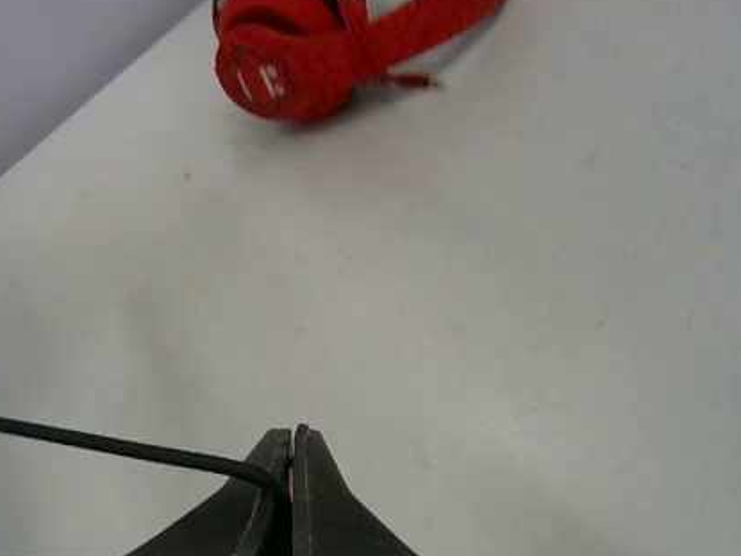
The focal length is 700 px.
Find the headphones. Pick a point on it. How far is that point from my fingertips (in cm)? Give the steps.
Where the fingertips would meet: pixel (294, 448), depth ≈ 14.9 cm
Headphones: pixel (300, 42), depth ≈ 37.1 cm
Forward = object depth - fingertip depth = 37.1 - 14.9 = 22.2 cm
Right of the fingertips ≈ -0.6 cm
Down from the fingertips ≈ -19.1 cm
Total distance = sqrt(forward^2 + right^2 + down^2) = sqrt(22.2^2 + (-0.6)^2 + (-19.1)^2) = 29.3 cm
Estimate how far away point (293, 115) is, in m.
0.41
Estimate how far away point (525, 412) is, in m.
0.26
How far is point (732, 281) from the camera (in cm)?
24.3
